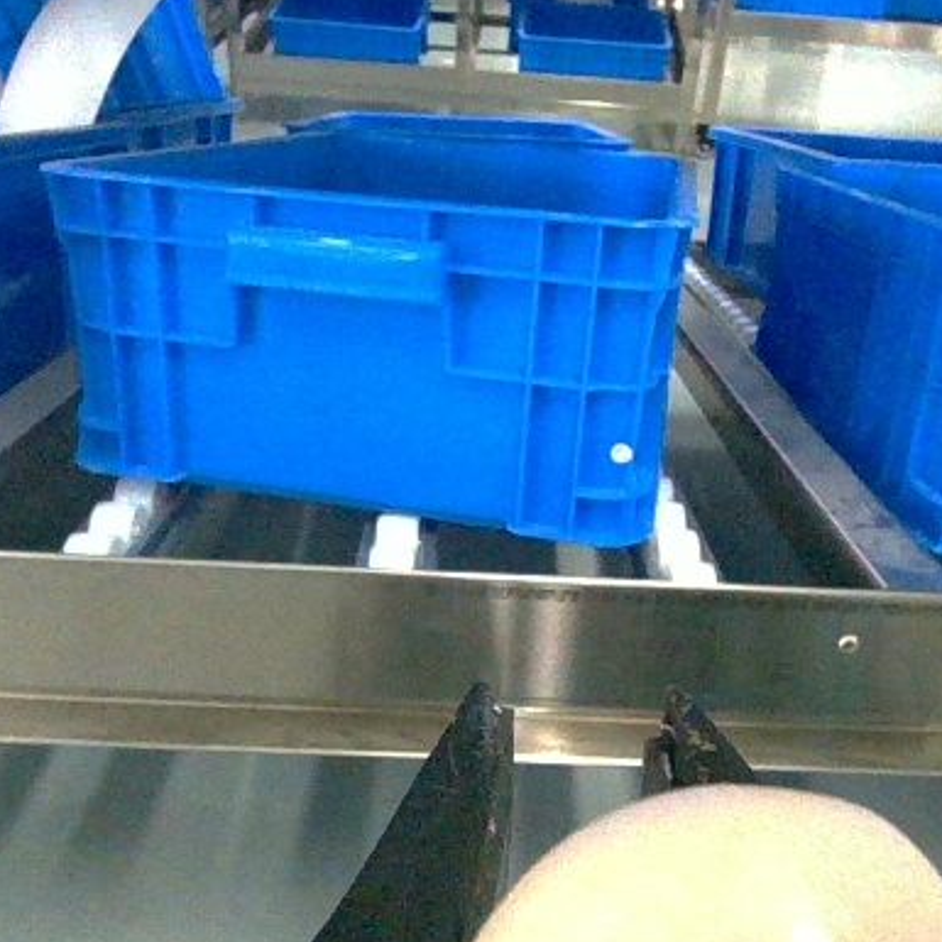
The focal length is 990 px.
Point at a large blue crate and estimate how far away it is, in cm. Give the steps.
Location: (363, 319)
Edges: (72, 275), (669, 355)
Size in pixels = √((669 - 72)² + (355 - 275)²) = 602 px
Actual size ≈ 29.1 cm
Depth = focal length × actual size / size in pixels = 990 × 29.1 / 602 = 47.9 cm
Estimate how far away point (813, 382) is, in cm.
69.2
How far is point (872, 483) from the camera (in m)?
0.565
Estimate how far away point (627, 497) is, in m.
0.472
